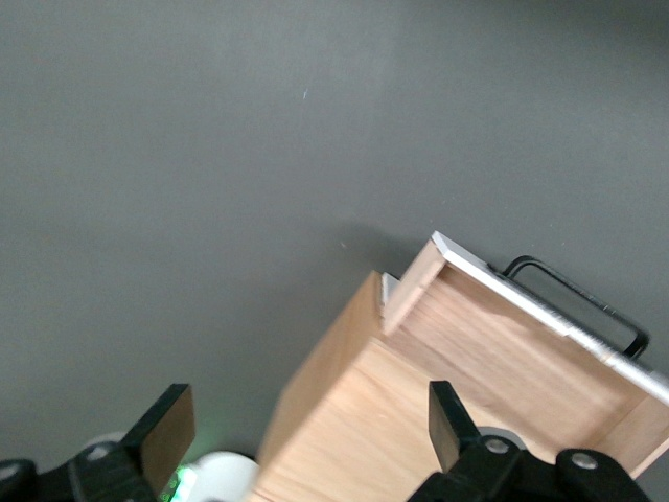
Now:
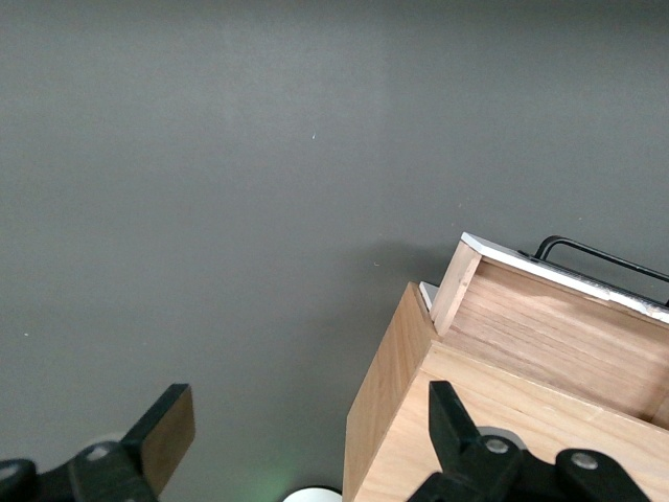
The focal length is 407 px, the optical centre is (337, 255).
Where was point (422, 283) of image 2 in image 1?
[386, 275]
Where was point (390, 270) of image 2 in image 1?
[356, 254]
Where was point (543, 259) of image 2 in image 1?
[510, 278]
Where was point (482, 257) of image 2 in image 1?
[446, 262]
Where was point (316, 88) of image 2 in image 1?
[317, 41]
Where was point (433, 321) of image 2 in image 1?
[383, 317]
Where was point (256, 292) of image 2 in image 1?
[214, 247]
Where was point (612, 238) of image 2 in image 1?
[589, 271]
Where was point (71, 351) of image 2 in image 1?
[9, 267]
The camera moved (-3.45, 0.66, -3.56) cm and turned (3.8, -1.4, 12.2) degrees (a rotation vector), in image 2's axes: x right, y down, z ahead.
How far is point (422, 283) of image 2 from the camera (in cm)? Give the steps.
In image 1: (386, 275)
Lens distortion: small
With the camera's turn undone = (386, 275) rotated by (-3.8, 1.4, -12.2) degrees = (402, 290)
Parallax in x = 402 − 422 = -20 px
Pixels from centre = 402 − 337 = 65 px
Depth = (focal length × move right − pixels from centre × move ahead) ÷ parallax = (407 × (-3.45) − 65 × (-3.56)) ÷ (-20) = (-1404.15 − (-231.4)) ÷ (-20) = -1172.75 ÷ (-20) = 58.6 cm
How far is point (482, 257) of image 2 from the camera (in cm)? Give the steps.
In image 1: (446, 262)
Lens distortion: small
With the camera's turn undone = (446, 262) rotated by (-3.8, 1.4, -12.2) degrees = (459, 265)
Parallax in x = 459 − 482 = -23 px
Pixels from centre = 459 − 337 = 122 px
Depth = (focal length × move right − pixels from centre × move ahead) ÷ parallax = (407 × (-3.45) − 122 × (-3.56)) ÷ (-23) = (-1404.15 − (-434.32)) ÷ (-23) = -969.83 ÷ (-23) = 42.2 cm
